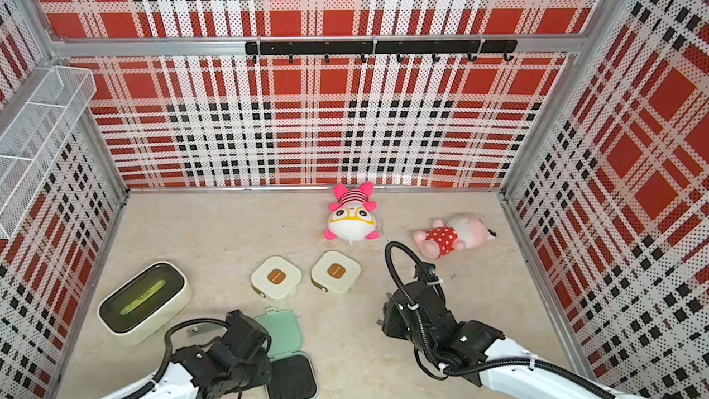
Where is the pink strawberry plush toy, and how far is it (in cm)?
(461, 232), 104.2 cm
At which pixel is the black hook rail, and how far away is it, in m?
(254, 48), 0.893 m
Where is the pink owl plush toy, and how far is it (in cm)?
(351, 219), 107.3 cm
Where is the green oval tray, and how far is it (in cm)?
(150, 300), 93.5 cm
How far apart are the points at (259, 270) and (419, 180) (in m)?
0.589
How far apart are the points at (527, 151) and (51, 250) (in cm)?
124.5
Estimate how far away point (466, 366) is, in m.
0.577
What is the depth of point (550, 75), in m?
0.991
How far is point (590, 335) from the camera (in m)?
0.943
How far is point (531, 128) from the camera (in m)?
1.106
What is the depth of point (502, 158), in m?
1.193
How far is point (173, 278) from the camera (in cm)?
97.0
